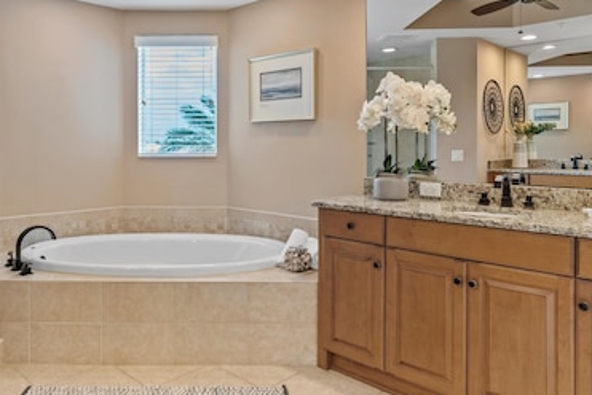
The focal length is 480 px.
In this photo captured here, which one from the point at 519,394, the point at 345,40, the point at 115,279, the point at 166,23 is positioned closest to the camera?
the point at 519,394

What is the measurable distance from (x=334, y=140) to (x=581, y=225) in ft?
5.20

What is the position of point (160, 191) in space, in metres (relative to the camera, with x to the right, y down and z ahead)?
(-1.10, -0.05, 3.75)

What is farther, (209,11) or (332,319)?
(209,11)

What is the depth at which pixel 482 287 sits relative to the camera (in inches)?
83.4

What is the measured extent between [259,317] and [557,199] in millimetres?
1568

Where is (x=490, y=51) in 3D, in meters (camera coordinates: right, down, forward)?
(1.02, -0.78, 2.59)

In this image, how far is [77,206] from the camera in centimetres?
347

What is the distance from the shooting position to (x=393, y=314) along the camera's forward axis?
2378mm

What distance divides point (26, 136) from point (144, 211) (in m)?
1.05

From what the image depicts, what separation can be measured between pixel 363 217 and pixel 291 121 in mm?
1210

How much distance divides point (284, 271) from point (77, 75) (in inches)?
84.7

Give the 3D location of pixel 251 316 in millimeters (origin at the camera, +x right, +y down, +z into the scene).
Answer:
(-252, 628, 2629)

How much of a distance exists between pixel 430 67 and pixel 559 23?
63 centimetres

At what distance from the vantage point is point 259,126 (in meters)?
3.59

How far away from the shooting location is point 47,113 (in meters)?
3.24

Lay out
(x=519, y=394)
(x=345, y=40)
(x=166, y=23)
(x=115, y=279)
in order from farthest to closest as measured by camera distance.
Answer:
(x=166, y=23), (x=345, y=40), (x=115, y=279), (x=519, y=394)

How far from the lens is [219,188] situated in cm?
379

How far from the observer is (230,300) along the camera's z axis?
260 centimetres

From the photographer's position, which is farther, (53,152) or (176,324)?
(53,152)

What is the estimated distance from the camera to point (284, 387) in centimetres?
247

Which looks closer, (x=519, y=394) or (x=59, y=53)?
(x=519, y=394)

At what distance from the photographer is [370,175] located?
9.93 ft
